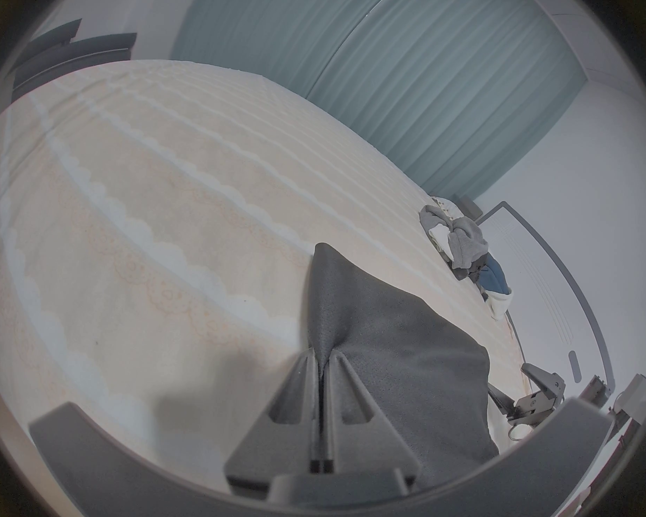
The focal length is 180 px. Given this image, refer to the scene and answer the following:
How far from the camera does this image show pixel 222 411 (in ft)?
0.194

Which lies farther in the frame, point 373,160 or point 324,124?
point 373,160

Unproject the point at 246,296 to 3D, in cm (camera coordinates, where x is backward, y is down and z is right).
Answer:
(-10.2, 2.3, -4.5)

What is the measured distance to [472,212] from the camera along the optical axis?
1264 mm

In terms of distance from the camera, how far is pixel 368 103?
1.094 meters

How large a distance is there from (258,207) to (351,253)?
102 mm

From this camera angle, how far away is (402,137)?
1214 mm

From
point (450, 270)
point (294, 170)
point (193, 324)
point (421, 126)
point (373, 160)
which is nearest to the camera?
point (193, 324)

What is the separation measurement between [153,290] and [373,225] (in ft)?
0.844

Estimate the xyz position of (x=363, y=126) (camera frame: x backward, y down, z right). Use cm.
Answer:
(-121.4, -102.9, 32.0)

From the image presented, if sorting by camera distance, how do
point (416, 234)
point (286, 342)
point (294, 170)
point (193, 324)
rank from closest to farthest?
point (193, 324)
point (286, 342)
point (294, 170)
point (416, 234)

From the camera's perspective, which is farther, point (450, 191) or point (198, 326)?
point (450, 191)

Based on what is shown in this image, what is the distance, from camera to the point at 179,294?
79mm

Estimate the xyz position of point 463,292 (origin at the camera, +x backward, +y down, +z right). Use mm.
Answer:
(-371, 83, 340)

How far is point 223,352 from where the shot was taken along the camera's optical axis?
0.251ft

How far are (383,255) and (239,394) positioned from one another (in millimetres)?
208

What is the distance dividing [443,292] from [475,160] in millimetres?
1664

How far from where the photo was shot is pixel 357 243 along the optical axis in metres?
0.206

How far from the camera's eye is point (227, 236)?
0.384 feet

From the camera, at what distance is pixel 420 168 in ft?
4.443

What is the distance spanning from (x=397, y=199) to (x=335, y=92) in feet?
4.138

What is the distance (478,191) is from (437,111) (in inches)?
33.31

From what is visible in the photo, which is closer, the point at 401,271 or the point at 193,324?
the point at 193,324
